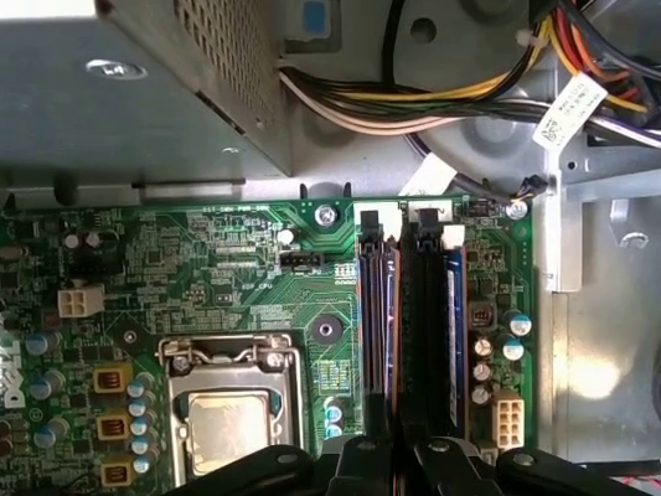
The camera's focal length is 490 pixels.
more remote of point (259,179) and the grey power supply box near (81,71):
point (259,179)
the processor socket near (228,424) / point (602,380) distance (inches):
6
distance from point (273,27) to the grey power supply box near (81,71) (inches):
5
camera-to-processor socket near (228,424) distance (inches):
7
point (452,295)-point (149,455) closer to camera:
point (452,295)
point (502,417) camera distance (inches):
7
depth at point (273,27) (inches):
7
